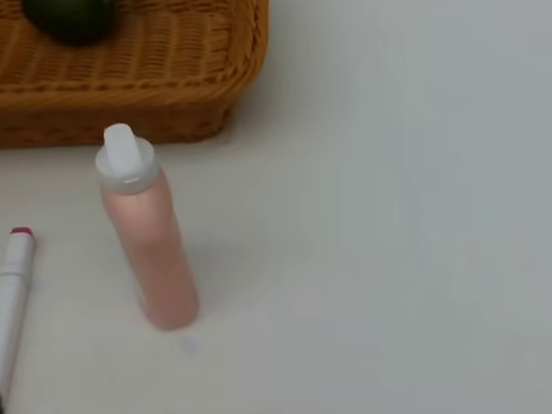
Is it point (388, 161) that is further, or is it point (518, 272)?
point (388, 161)

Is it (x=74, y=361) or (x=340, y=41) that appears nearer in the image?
(x=74, y=361)

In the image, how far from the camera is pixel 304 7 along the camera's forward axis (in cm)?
65.4

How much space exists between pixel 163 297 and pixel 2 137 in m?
0.193

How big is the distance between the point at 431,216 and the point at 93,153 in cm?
22.6

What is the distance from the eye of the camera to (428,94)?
568 mm

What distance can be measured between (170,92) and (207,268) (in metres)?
0.107

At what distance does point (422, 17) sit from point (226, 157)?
0.205 m

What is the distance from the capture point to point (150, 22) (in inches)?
25.63

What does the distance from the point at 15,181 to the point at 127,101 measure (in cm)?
10.6

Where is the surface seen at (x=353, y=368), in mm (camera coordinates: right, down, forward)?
(40, 84, 426)

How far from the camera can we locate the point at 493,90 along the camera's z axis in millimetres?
566

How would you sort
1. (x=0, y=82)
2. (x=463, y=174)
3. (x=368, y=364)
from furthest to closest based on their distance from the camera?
(x=0, y=82) > (x=463, y=174) > (x=368, y=364)

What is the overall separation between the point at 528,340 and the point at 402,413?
79 millimetres

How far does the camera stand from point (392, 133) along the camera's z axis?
545mm

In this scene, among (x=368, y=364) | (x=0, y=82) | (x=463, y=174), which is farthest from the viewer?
(x=0, y=82)

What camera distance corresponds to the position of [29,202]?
52.5 centimetres

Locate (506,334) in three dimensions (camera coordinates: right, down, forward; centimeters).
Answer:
(12.1, 6.7, 43.2)

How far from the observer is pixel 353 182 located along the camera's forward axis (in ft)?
1.694

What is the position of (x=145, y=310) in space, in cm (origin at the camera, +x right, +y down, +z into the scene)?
(-7.0, 5.6, 44.3)

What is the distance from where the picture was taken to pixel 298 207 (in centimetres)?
50.6

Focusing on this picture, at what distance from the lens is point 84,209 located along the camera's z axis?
0.518 m
